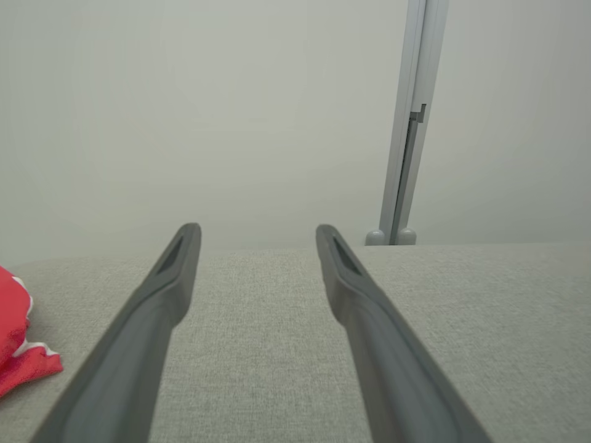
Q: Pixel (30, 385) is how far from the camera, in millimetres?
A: 189 millimetres.
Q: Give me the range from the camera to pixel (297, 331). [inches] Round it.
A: 9 inches.
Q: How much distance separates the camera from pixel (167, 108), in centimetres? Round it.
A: 54 centimetres.
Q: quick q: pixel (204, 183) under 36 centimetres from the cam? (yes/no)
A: No.
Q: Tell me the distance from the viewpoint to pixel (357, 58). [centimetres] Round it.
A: 53 centimetres.
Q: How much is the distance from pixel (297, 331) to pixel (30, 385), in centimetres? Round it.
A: 19 centimetres.
